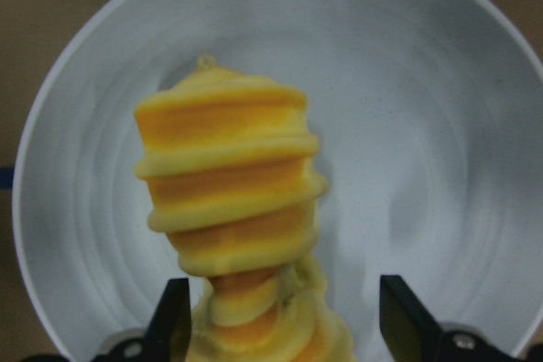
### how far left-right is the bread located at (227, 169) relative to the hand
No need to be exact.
2 centimeters to the left.

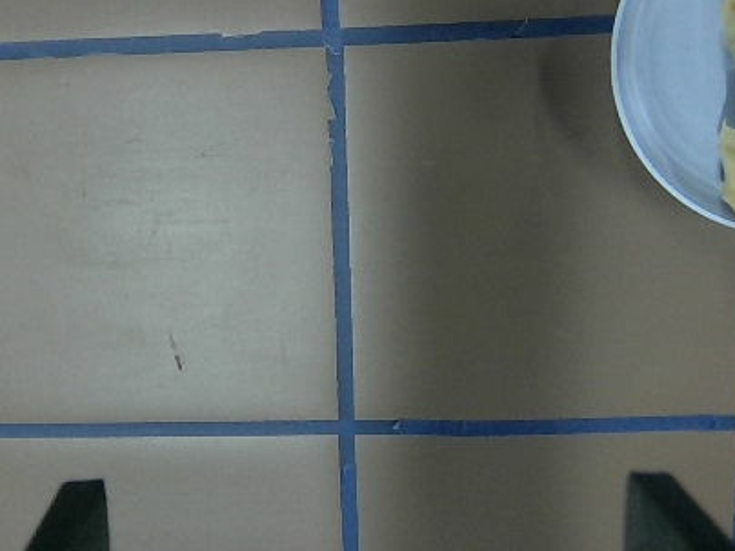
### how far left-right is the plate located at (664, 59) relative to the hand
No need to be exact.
18 centimeters to the right.

